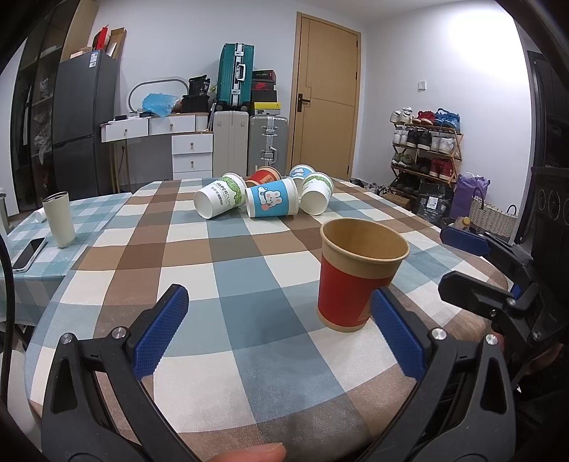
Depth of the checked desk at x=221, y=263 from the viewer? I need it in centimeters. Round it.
It's roughly 30 centimeters from the lens.
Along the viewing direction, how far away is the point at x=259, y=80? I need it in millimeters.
Estimated at 2042 millimeters.
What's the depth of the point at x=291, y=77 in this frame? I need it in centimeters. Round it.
Roughly 237 centimeters.
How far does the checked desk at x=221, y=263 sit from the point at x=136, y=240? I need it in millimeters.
About 175 millimeters.
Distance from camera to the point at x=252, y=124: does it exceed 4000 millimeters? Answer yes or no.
No
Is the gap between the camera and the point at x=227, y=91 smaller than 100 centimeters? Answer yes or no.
No
